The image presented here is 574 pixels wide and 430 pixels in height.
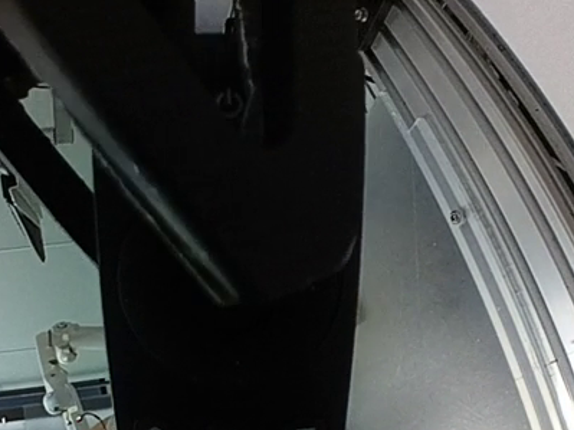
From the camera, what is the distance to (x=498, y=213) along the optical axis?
1.038 feet

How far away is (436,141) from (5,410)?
3665 mm

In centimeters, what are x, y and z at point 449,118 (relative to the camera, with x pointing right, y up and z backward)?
(12.1, 7.2, -35.1)

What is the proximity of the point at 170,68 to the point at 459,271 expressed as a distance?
1.124ft

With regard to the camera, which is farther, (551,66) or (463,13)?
(463,13)

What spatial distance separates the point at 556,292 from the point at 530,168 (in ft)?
0.256

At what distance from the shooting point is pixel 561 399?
26.5 centimetres

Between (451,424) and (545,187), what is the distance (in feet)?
0.669

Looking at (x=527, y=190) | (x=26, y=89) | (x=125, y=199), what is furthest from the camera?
(x=527, y=190)

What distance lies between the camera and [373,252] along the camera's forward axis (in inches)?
18.05

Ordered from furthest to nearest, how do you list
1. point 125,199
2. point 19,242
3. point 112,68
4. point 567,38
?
point 19,242 > point 567,38 > point 125,199 > point 112,68

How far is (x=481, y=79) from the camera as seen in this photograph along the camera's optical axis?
0.323 m

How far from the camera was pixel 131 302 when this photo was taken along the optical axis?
0.069 metres

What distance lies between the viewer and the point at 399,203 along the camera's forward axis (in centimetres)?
41.8

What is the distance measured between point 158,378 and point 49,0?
0.181 ft

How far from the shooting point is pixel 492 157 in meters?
0.317

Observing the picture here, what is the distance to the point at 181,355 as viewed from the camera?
0.230 ft

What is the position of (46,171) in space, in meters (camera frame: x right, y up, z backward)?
(-0.050, 0.010, -0.096)

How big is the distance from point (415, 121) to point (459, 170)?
0.060 m

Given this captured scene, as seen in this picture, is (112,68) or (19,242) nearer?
(112,68)

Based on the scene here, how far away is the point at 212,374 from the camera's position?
71mm

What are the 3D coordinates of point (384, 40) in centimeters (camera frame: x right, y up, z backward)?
(8.7, 15.1, -40.8)

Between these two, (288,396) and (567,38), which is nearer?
(288,396)
